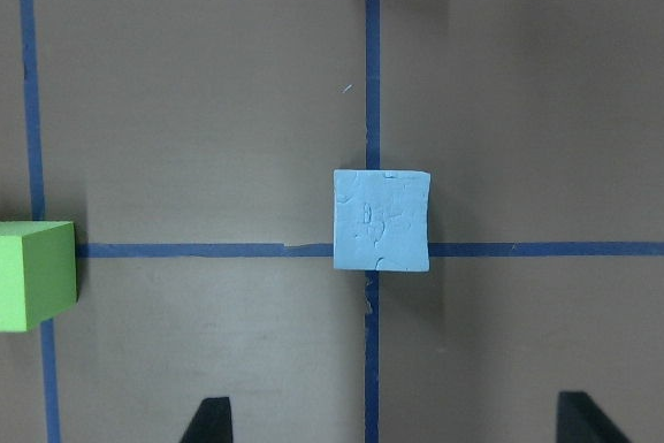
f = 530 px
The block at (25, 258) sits 28 centimetres from the gripper's fingertips.
